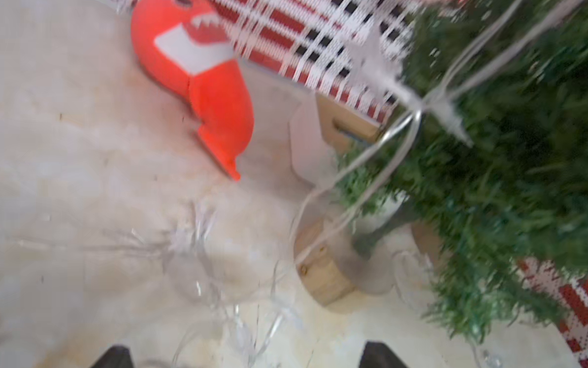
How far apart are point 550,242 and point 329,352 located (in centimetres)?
20.1

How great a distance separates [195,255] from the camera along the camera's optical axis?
11.44 inches

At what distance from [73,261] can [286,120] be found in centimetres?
36.0

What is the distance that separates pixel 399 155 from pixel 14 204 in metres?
0.270

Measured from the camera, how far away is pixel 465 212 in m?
0.216

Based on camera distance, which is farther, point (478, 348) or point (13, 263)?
point (478, 348)

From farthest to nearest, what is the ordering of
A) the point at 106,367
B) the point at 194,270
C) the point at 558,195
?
1. the point at 194,270
2. the point at 558,195
3. the point at 106,367

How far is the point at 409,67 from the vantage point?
0.812 feet

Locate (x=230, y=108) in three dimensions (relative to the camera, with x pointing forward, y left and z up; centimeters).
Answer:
(36.2, 7.2, 7.9)

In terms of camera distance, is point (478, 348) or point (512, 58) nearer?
point (512, 58)

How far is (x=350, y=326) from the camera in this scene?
0.360m

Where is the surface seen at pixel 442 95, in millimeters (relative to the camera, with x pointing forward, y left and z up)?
(193, -78, 45)

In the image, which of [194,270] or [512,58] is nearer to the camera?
[512,58]

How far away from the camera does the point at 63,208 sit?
239mm

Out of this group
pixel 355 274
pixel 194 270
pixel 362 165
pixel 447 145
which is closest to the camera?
pixel 447 145

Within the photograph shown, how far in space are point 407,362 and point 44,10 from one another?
54.5 cm

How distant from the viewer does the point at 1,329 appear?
0.588ft

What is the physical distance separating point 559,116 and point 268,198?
0.866ft

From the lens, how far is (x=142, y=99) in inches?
14.02

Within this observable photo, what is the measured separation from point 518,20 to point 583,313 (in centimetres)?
70.2

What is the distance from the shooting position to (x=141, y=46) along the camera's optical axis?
0.324m

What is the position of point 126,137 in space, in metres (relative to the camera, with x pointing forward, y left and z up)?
(0.312, 0.169, 0.043)

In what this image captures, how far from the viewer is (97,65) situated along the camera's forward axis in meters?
0.341
